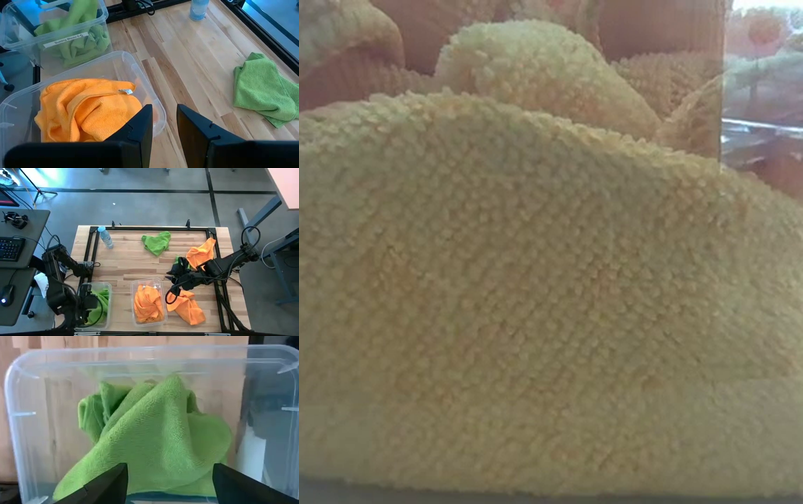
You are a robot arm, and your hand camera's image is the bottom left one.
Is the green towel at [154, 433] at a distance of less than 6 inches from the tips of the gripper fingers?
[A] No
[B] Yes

[B]

